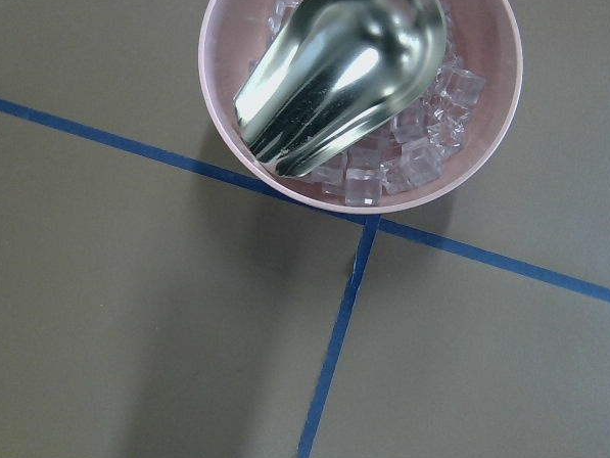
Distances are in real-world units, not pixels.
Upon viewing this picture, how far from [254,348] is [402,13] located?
25.6 cm

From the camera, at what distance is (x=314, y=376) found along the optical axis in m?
0.360

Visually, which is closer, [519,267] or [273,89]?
[273,89]

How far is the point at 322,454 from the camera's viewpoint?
35.4cm

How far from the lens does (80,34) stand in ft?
1.277

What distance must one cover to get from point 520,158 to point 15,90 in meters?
0.415

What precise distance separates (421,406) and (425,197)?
171 millimetres

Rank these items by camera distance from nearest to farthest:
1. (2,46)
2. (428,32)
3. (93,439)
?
(428,32)
(93,439)
(2,46)

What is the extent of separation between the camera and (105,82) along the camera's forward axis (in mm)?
385

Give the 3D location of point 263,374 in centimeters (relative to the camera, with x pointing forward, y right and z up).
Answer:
(36.0, -3.2, -11.0)

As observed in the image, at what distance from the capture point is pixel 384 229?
0.374 m

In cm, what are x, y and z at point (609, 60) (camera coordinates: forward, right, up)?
(39.5, 25.7, 14.2)

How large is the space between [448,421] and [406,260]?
125mm

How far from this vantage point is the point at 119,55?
38.7 cm

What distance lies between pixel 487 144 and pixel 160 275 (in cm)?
25.4

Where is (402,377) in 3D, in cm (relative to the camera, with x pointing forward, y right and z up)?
(36.1, 7.4, -11.3)

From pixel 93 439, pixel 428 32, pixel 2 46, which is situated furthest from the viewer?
pixel 2 46

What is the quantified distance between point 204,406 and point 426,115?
269mm

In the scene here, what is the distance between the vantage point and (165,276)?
367 millimetres

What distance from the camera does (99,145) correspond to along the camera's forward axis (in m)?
0.379

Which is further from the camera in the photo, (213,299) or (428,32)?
(213,299)

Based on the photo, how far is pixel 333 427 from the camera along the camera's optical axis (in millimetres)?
356

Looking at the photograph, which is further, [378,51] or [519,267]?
[519,267]
